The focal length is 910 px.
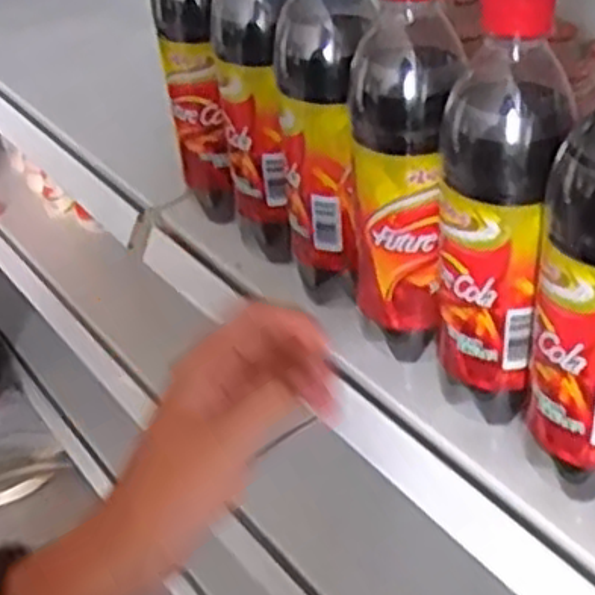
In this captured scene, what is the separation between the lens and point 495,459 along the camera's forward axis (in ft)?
1.601

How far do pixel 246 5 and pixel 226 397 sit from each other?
0.244 meters

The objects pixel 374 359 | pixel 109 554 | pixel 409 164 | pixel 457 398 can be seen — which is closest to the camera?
pixel 109 554

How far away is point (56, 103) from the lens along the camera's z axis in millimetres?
1296

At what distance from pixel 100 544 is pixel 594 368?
21.2 cm

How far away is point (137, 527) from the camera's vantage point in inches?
15.03

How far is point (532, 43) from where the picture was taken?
36.2 centimetres

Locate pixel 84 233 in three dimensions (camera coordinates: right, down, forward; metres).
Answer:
(-0.272, -0.084, 1.191)

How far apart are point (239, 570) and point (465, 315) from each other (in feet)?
2.234

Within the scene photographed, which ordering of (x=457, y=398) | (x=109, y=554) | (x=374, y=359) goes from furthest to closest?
(x=374, y=359)
(x=457, y=398)
(x=109, y=554)

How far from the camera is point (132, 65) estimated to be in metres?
1.250

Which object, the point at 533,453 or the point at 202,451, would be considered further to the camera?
the point at 533,453

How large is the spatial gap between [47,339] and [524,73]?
1.199 m

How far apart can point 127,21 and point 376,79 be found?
828 mm

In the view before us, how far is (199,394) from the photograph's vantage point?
15.45 inches

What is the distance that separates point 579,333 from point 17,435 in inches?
44.12

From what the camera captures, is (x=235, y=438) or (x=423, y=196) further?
(x=423, y=196)

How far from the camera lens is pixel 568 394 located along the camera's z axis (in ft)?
1.297

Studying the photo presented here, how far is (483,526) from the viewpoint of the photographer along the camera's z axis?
0.481 m

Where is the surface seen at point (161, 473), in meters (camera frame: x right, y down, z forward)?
(-0.054, 0.069, 0.382)

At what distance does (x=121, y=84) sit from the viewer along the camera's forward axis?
4.187ft

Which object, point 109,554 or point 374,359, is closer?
point 109,554

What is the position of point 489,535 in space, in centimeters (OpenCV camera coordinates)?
(10.0, 12.2, 48.1)
